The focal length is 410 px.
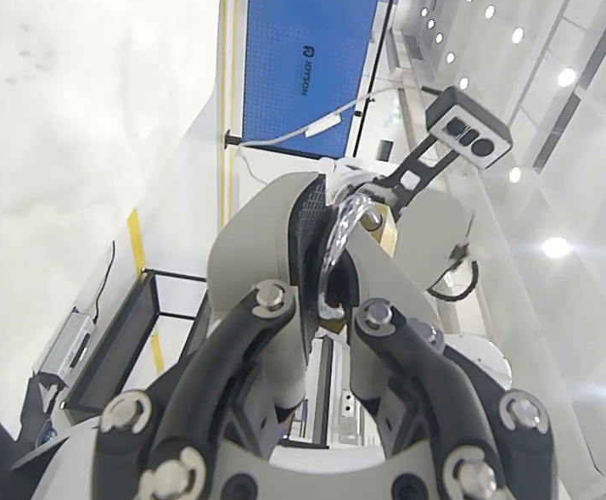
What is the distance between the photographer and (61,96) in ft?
0.89

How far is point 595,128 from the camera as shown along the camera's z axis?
7333 mm

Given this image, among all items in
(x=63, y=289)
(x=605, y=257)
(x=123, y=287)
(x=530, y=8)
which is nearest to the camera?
(x=63, y=289)

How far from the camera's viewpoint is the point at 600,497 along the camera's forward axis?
6.40m

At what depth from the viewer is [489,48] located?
10019mm

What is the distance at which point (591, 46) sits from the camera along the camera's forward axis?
743.1 cm

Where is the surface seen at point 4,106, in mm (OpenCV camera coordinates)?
(-165, -79, 223)

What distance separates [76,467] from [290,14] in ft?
9.86

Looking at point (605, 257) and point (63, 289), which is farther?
point (605, 257)

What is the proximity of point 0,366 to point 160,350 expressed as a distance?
3089 millimetres

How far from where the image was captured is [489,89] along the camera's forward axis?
10042 mm

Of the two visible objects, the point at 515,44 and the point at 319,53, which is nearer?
the point at 319,53

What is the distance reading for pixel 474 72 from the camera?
10503 millimetres

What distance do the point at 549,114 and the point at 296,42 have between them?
7963 millimetres

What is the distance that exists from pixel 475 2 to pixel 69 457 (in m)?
13.11

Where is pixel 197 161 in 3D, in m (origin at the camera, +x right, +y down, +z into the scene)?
(-0.824, -0.690, 3.180)

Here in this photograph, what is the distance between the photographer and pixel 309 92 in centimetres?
313.8
